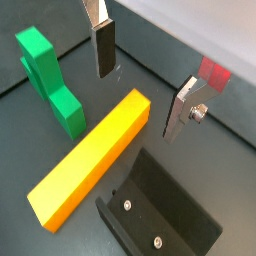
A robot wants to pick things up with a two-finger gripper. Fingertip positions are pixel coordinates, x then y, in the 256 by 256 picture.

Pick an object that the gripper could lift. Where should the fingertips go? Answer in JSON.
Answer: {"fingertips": [[16, 60], [67, 68]]}

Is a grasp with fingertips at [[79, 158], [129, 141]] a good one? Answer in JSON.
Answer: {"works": false, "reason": "too_narrow"}

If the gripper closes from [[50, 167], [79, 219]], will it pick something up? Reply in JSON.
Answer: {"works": false, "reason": "off_balance"}

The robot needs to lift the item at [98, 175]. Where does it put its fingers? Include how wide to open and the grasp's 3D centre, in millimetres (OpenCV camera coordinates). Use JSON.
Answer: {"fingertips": [[87, 132], [125, 170]], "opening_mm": 83, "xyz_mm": [-31, 25, 251]}

